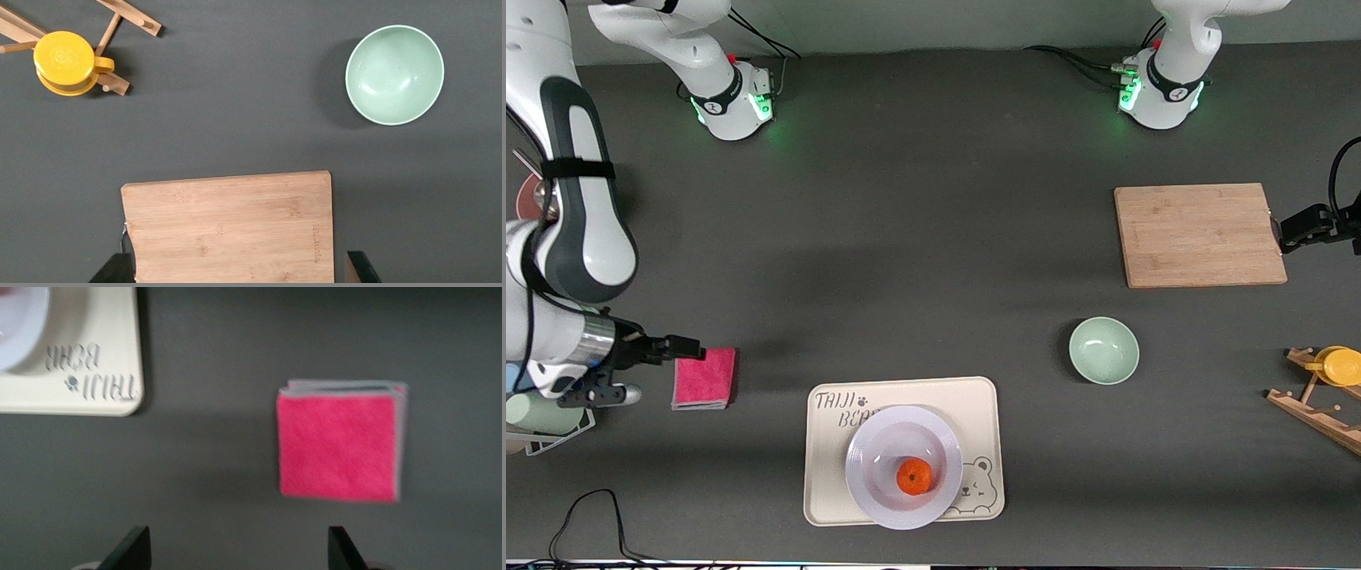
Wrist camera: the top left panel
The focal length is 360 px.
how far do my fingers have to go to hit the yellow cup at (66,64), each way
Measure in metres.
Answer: 0.229 metres left, 0.127 metres up, 0.285 metres forward
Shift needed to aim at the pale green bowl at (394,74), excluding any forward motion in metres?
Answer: 0.202 metres right, 0.122 metres up
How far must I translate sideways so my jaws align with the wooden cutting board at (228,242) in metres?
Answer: 0.047 metres left
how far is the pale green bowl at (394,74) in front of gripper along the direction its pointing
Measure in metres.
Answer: 0.377 metres
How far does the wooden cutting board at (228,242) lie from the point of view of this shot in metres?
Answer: 0.586 metres
